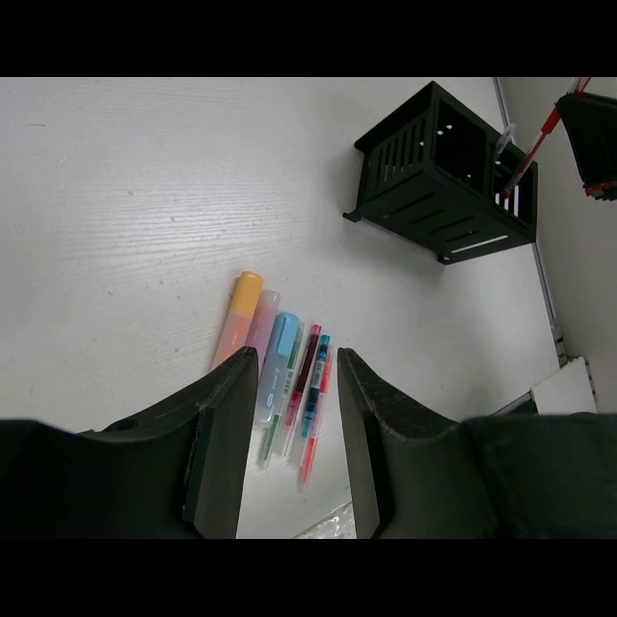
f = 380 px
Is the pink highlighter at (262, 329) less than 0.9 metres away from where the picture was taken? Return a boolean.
True
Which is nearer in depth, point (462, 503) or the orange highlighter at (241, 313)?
Pretty sure it's point (462, 503).
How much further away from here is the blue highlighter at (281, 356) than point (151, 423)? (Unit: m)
The gap is 0.30 metres.
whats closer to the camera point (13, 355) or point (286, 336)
Looks like point (13, 355).
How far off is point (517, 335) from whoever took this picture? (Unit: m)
It's about 0.62 metres away.
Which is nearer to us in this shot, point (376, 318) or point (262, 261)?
Point (262, 261) is closer.
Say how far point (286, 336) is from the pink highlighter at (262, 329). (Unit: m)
roughly 0.03 metres
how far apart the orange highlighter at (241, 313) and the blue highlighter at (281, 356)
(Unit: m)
Roughly 0.06 metres in a straight line.
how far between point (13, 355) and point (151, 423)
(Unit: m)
approx 0.28 metres
